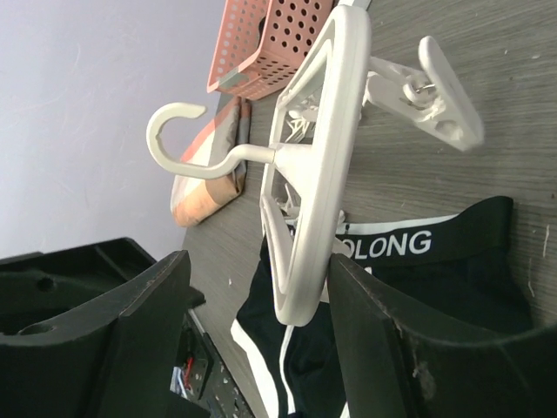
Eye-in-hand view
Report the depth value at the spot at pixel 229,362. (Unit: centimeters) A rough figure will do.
Looks like 51 centimeters.
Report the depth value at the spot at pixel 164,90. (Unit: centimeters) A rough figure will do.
Looks like 83 centimeters.
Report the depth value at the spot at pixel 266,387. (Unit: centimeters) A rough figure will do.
Looks like 40 centimeters.
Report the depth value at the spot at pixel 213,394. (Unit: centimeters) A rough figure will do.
Looks like 53 centimeters.
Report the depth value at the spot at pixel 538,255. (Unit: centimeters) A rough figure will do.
Looks like 20 centimeters.
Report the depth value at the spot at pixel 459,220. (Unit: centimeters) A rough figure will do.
Looks like 25 centimeters.
